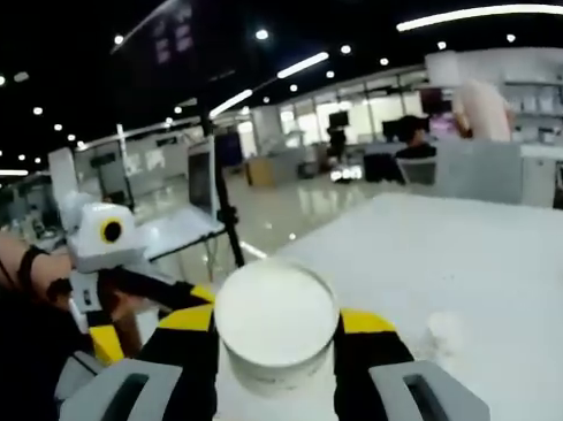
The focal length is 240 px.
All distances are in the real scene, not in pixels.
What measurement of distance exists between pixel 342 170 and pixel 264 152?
1847mm

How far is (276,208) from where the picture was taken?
4189 millimetres

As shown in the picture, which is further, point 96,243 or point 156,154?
point 156,154

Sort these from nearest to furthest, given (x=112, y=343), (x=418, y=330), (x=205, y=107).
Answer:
(x=112, y=343), (x=418, y=330), (x=205, y=107)

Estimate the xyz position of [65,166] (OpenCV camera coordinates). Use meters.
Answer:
(-5.227, -1.022, 4.104)

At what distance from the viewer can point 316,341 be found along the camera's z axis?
0.285 ft

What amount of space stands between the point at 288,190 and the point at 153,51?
4.74 meters

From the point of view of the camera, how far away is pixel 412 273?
521 millimetres

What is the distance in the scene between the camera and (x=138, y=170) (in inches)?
203.32

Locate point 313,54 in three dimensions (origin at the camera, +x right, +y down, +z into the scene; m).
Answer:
(0.633, -2.933, 3.912)

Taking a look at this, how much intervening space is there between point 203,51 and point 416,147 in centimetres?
177.9

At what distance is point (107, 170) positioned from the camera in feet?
15.83

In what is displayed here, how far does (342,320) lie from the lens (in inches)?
3.83

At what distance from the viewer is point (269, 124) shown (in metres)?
5.55

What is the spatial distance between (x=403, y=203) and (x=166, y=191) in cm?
531.0

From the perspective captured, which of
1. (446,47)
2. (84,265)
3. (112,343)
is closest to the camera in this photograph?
(112,343)

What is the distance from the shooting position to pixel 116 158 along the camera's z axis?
4.87m

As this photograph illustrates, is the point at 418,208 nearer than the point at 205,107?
No

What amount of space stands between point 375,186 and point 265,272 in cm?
459.4

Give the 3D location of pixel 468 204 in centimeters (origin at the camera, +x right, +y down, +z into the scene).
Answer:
(79.3, -1.9, 81.7)

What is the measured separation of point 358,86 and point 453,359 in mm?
6002

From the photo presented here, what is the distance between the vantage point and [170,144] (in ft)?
17.68

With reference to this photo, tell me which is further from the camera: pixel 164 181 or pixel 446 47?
pixel 164 181
